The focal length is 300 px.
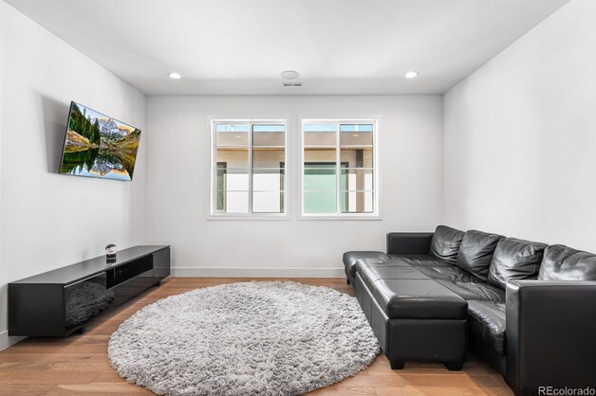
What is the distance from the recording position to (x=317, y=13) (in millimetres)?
2582

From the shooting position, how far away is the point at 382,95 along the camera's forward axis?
4669 millimetres

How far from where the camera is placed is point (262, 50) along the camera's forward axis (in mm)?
3217

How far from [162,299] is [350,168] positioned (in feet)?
10.8

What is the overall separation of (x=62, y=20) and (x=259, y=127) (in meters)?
2.68

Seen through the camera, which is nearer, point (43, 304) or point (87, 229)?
point (43, 304)

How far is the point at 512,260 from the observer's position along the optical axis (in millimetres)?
2556

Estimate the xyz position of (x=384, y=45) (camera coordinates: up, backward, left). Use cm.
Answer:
(162, -314, -92)

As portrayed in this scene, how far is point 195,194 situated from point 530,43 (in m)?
4.51

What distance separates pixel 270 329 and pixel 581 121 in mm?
3071

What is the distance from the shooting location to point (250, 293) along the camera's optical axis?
372 cm

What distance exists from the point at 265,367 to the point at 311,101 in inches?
149

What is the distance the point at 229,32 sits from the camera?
2.86 meters

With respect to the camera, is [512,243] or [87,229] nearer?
[512,243]

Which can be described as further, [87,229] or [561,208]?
[87,229]

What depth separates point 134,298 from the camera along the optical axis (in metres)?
3.65

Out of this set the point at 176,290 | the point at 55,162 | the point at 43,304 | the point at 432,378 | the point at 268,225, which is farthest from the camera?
the point at 268,225

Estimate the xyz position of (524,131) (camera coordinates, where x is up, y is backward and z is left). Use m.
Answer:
(0.66, -2.93, -2.24)

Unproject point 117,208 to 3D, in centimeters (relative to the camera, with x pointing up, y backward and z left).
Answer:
(-15, -395, 244)

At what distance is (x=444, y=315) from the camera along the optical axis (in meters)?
2.08

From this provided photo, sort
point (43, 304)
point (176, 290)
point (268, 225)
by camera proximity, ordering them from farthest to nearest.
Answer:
point (268, 225), point (176, 290), point (43, 304)

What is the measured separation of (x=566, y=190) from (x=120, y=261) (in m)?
4.39

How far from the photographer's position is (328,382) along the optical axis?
1.98 meters
